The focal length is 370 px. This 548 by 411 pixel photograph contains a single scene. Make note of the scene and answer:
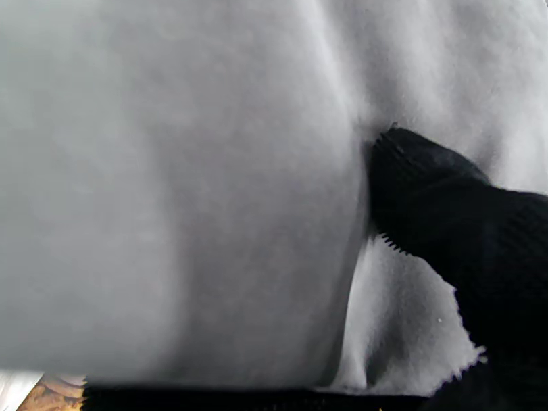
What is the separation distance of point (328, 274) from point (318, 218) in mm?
14

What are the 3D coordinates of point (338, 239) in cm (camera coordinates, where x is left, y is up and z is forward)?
(-1.7, -0.9, 9.2)

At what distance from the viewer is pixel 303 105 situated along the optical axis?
9.0cm

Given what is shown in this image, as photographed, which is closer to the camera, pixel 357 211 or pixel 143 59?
pixel 143 59

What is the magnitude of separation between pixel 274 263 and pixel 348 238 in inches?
0.86

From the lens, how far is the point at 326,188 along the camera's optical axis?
0.300ft

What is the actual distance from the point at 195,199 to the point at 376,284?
0.178ft

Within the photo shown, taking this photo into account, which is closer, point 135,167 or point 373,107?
point 135,167

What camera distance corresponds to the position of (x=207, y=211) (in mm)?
78

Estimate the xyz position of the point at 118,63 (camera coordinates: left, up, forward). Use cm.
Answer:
(2.8, 2.6, 7.3)

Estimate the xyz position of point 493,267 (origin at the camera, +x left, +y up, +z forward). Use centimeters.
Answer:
(-3.8, -1.1, 5.9)

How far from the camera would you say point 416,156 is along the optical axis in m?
0.09

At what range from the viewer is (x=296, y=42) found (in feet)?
0.29

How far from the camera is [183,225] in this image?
0.08m

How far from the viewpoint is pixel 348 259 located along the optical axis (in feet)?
0.31

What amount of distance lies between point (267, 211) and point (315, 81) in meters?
0.04

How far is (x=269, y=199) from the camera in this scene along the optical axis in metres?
0.09

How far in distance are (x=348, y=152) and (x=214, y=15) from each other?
0.141 ft

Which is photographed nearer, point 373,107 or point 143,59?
point 143,59

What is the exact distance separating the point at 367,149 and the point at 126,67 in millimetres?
59

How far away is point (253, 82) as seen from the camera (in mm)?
85
